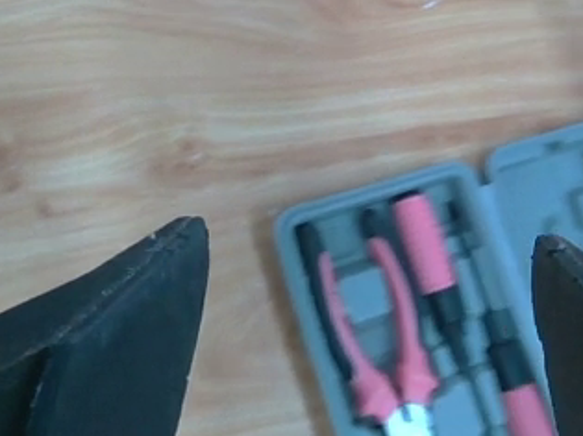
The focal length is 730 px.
Where along the depth axis is the point at (45, 401), counting from the camera?
Options: 6.7 in | 13.6 in | 3.3 in
Answer: 3.3 in
Of the point at (334, 322) and the point at (515, 117), which is a longer way from the camera?
Options: the point at (334, 322) | the point at (515, 117)
Answer: the point at (515, 117)
Give the depth of the point at (200, 429) relative to the camera.
Options: 2.6 in | 8.2 in | 14.8 in | 4.6 in
Answer: 14.8 in
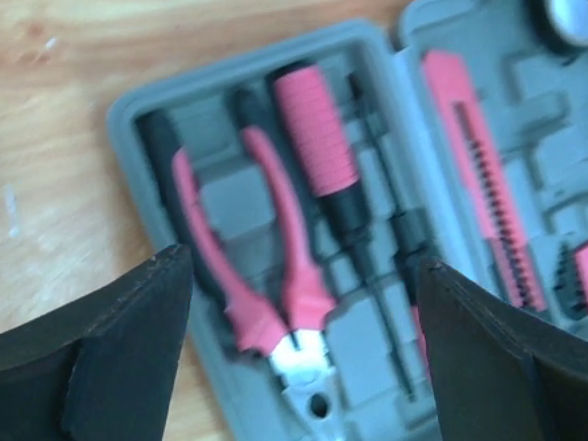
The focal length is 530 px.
Where along the depth axis is the point at (587, 322), counting from the camera?
Options: 5.9 in | 10.9 in
Answer: 10.9 in
Of the point at (35, 373) and the point at (541, 115), which is a longer way from the camera?
Options: the point at (541, 115) | the point at (35, 373)
Answer: the point at (541, 115)
Give the depth of the point at (299, 430) relative to the camera.
Options: 9.4 in | 6.3 in
Answer: 9.4 in
